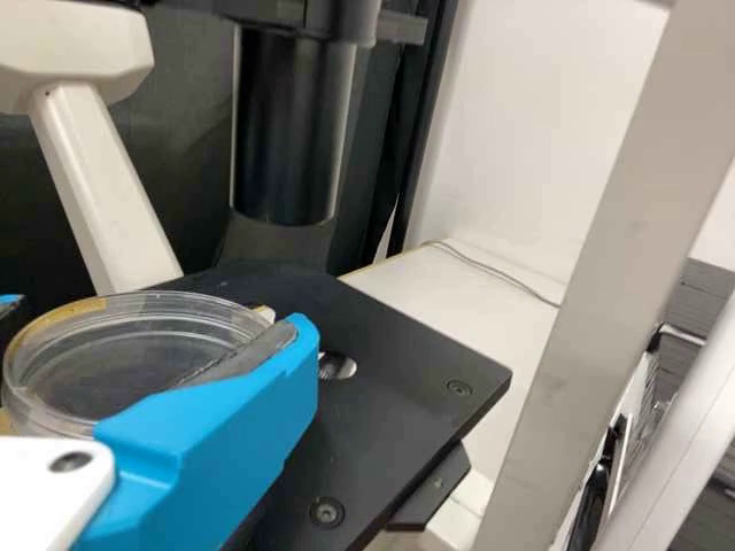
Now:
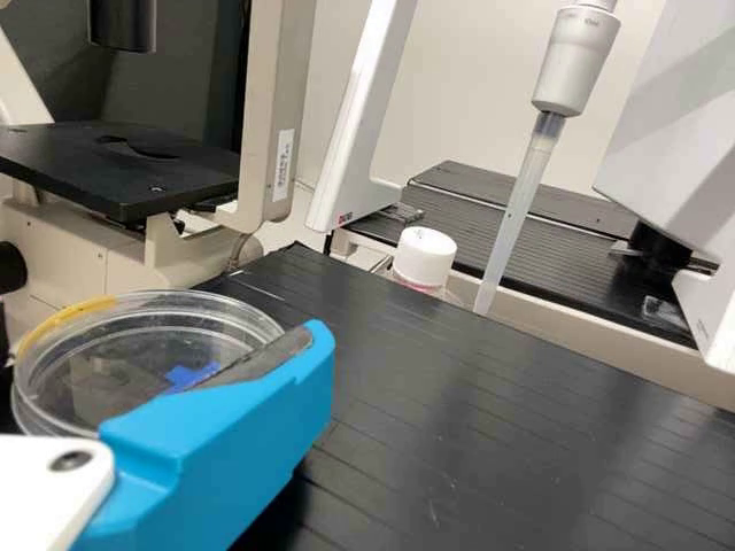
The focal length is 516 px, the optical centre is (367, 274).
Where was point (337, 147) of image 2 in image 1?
[693, 437]
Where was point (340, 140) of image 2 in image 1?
[702, 426]
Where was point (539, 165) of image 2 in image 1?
out of view
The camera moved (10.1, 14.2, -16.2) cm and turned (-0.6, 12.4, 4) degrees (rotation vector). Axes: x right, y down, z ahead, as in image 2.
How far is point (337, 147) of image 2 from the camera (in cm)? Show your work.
In image 1: (693, 437)
Lens distortion: small
Without the rotation = (693, 437) rotated by (0.6, -12.4, -4) degrees = (562, 398)
Disparity in y = 398 − 147 = 251 px
Pixels from centre = 398 − 274 = 124 px
Depth = (focal length × move down − pixels from centre × move ahead) ÷ disparity = (516 × 14.2 − 124 × (-16.2)) ÷ 251 = (7327.2 − (-2008.8)) ÷ 251 = 9336 ÷ 251 = 37.2 cm
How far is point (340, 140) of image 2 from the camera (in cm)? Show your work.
In image 1: (702, 426)
Lens distortion: small
Without the rotation = (702, 426) rotated by (0.6, -12.4, -4) degrees = (568, 387)
Disparity in y = 387 − 140 = 247 px
Pixels from centre = 387 − 274 = 113 px
Depth = (focal length × move down − pixels from centre × move ahead) ÷ disparity = (516 × 14.2 − 113 × (-16.2)) ÷ 247 = (7327.2 − (-1830.6)) ÷ 247 = 9157.8 ÷ 247 = 37.1 cm
